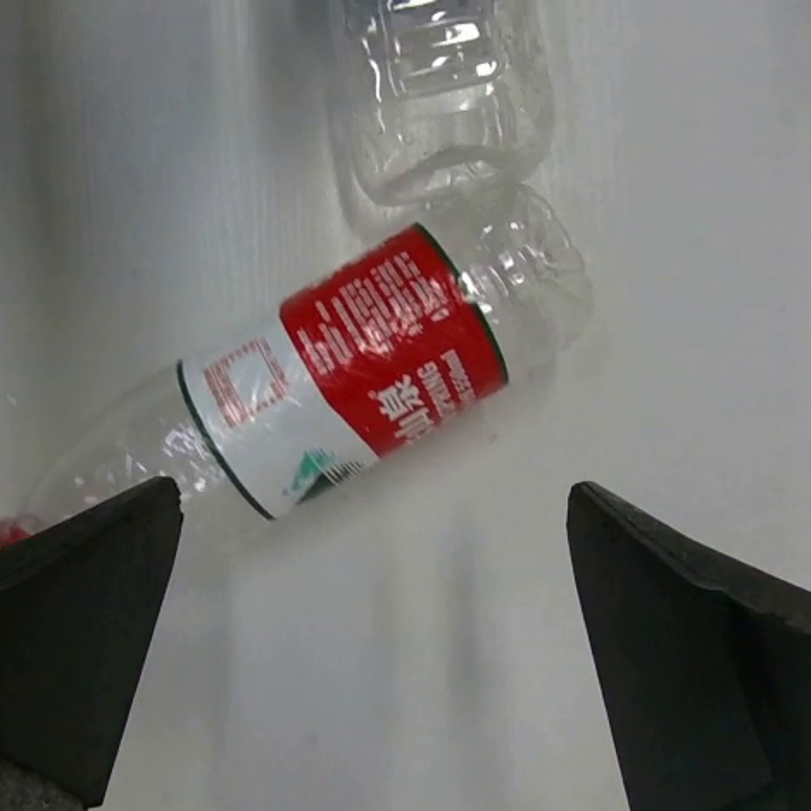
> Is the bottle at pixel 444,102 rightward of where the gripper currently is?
Yes.
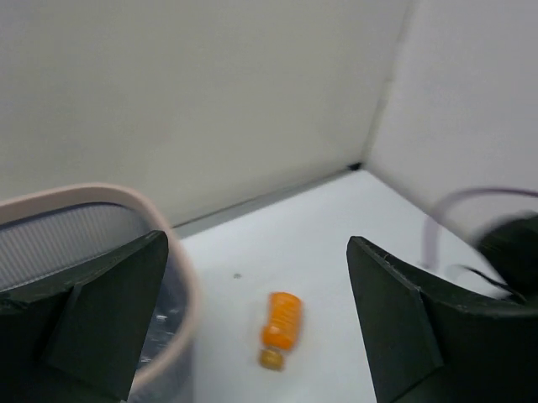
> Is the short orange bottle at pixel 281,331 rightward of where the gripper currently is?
Yes.
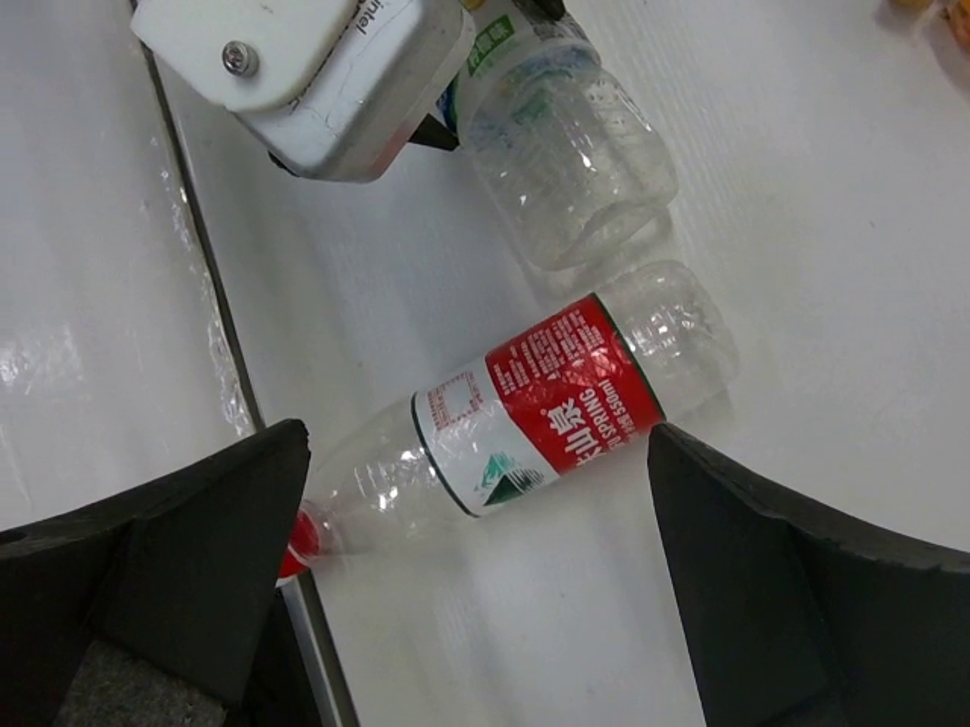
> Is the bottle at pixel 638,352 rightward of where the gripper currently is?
Yes.
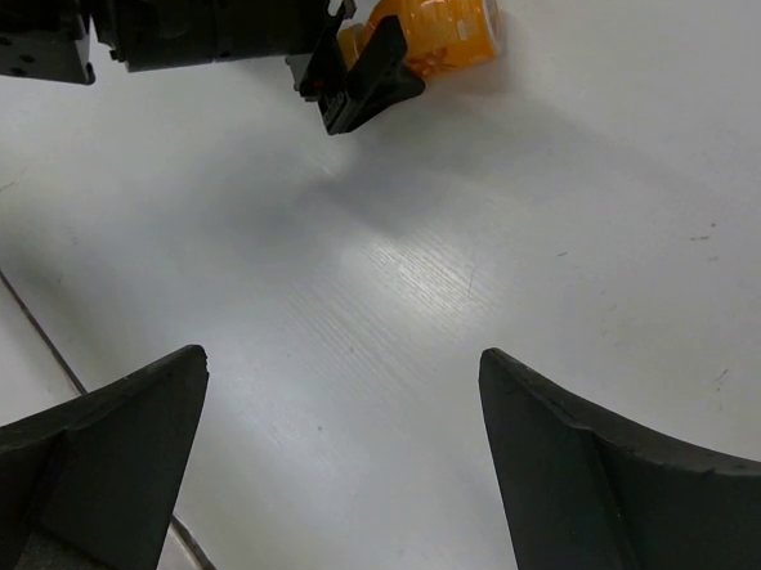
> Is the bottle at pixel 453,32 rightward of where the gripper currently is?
Yes.
